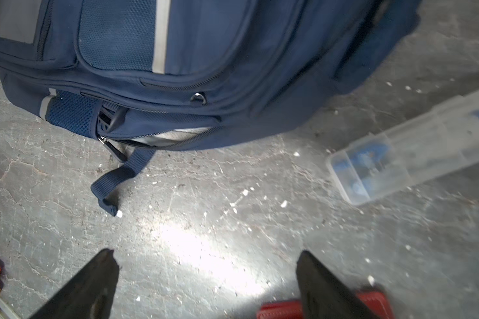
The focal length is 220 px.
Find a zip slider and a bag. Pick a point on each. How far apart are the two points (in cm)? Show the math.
Zip slider: at (116, 153), depth ≈ 25.9 cm
Bag: at (172, 45), depth ≈ 15.1 cm
Gap across the image ≈ 11.5 cm
Depth gap = 25.9 − 15.1 = 10.8 cm
Straight-line distance = √(gap across the image² + depth gap²) = √(11.5² + 10.8²) = 15.8 cm
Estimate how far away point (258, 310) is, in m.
0.203
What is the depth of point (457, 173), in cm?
16.8
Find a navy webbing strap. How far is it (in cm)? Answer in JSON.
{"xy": [116, 176], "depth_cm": 24.3}
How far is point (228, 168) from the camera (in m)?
0.224
